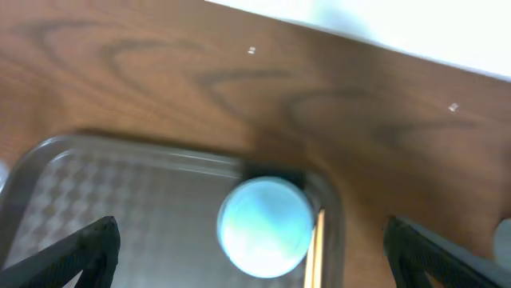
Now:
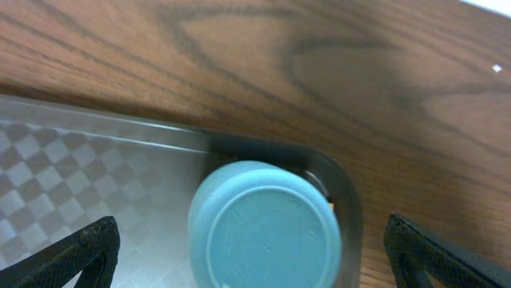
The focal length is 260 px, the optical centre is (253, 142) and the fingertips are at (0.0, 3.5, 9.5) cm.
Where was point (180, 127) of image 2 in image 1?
[212, 156]
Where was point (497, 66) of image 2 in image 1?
[453, 105]
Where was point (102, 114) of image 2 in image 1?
[158, 148]
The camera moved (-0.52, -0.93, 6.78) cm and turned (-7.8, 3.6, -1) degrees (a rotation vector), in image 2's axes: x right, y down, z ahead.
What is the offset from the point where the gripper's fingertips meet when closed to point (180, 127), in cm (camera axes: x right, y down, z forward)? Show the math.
Same point in image 1: (212, 156)
Lens distortion: small
With the camera's turn undone = (212, 156) rotated by (7.8, -3.6, 1) degrees = (195, 120)
Disparity in x = 195 - 180 = 15 px
Pixels from centre = 195 - 253 = -58 px
Depth = (focal length · move right - pixels from centre · move ahead) / disparity = (260 · (-0.52) - (-58) · 6.78) / 15 = (-135.2 - (-393.24)) / 15 = 258.04 / 15 = 17.2 cm
Right of the camera = (x - centre x) · depth / focal length = (180 - 253) · 17.2 / 260 = -4.8 cm
Down from the camera = (y - centre y) · depth / focal length = (127 - 142) · 17.2 / 260 = -1.0 cm
Offset = (right, down, depth) - fingertips = (-4.8, -1.0, 17.2) - (0.0, 3.5, 9.5) = (-4.8, -4.5, 7.7) cm
Would closing now pinch that exact spot? no
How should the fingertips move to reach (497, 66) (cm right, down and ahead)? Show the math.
Same point in image 1: (453, 105)
Lens distortion: small
With the camera's turn undone = (453, 105) rotated by (7.8, -3.6, 1) degrees = (434, 74)
Disparity in x = 434 - 497 = -63 px
Pixels from centre = 434 - 253 = 181 px
Depth = (focal length · move right - pixels from centre · move ahead) / disparity = (260 · (-0.52) - 181 · 6.78) / (-63) = (-135.2 - 1227.18) / (-63) = -1362.38 / (-63) = 21.6 cm
Right of the camera ≈ 20.6 cm
Down from the camera ≈ -6.4 cm
Offset = (right, down, depth) - fingertips = (20.6, -6.4, 21.6) - (0.0, 3.5, 9.5) = (20.6, -9.9, 12.1) cm
Would closing now pinch that exact spot? no
